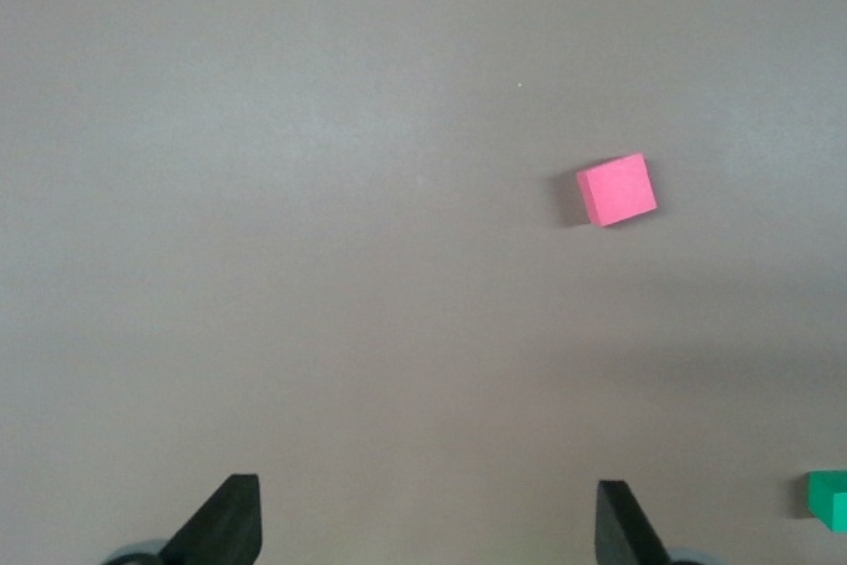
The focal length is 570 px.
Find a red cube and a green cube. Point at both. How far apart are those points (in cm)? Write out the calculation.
Red cube: at (617, 189), depth: about 58.2 cm
Green cube: at (843, 500), depth: about 64.2 cm
Gap in the image plane: about 43.7 cm
Depth gap = 64.2 - 58.2 = 6.0 cm
Total distance = sqrt(gap in the image plane^2 + depth gap^2) = sqrt(43.7^2 + 6.0^2) = 44.1 cm
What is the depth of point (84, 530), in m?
0.747
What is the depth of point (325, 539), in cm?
73.4
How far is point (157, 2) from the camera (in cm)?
62.3
